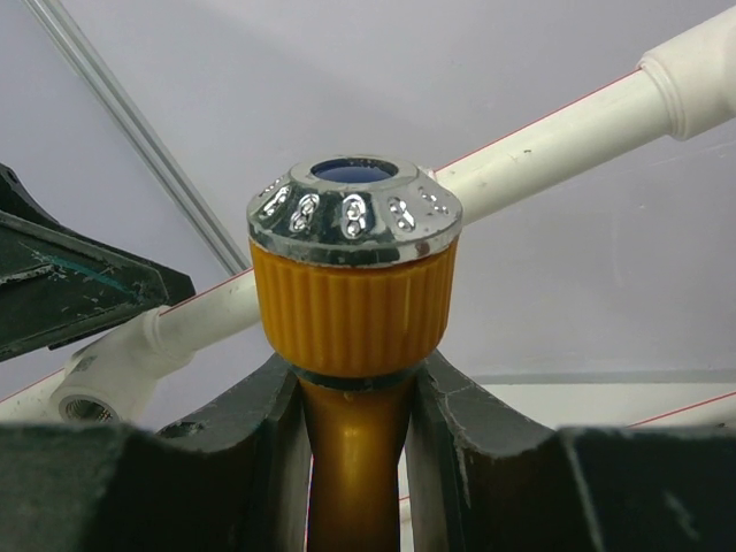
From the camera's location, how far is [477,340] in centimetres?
69.2

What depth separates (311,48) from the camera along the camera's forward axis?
1.811 feet

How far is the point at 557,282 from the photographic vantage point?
0.568 metres

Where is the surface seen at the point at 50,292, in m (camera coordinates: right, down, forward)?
(-0.106, 0.006, 0.164)

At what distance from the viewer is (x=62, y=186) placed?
693mm

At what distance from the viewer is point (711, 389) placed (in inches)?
19.50

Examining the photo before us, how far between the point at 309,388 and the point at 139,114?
2.664 ft

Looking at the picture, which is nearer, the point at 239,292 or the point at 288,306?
the point at 288,306

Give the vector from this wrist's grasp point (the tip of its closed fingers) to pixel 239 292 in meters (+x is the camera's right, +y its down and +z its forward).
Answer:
(-0.054, -0.010, 0.070)

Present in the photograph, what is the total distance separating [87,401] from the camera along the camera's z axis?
22.1 centimetres

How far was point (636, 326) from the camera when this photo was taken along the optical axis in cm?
55.0

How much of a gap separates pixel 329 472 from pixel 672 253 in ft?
1.612

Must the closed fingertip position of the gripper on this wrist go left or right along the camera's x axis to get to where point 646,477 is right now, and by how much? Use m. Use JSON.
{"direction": "right", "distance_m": 0.021}

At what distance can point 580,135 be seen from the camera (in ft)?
0.570

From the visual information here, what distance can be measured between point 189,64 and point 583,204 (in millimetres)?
528

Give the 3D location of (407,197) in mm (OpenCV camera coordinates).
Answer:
(7, -14, 86)

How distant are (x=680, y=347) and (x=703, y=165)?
21.3 centimetres

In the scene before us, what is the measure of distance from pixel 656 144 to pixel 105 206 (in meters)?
0.703

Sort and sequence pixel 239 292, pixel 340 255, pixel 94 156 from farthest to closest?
1. pixel 94 156
2. pixel 239 292
3. pixel 340 255

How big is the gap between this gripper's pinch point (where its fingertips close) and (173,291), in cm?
7.7

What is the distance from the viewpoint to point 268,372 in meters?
0.103

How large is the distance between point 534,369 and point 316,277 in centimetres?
64.1

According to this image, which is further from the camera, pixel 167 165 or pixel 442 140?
pixel 167 165

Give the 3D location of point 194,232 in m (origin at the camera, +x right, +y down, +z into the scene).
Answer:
(-0.288, -0.072, 0.822)

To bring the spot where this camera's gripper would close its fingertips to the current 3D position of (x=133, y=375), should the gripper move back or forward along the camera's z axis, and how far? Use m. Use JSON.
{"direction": "forward", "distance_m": 0.081}

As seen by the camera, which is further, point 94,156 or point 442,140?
point 94,156

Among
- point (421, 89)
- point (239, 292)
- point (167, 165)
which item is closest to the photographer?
point (239, 292)
